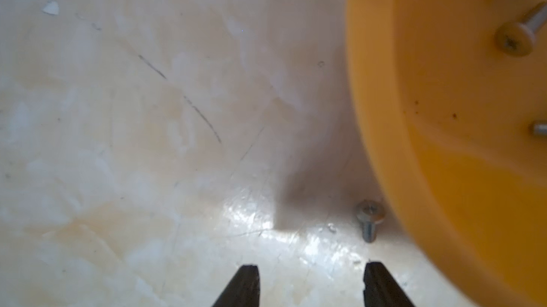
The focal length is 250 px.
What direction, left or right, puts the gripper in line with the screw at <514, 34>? right
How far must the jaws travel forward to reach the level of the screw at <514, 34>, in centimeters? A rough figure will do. 2 centimeters
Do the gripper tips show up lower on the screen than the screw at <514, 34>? yes
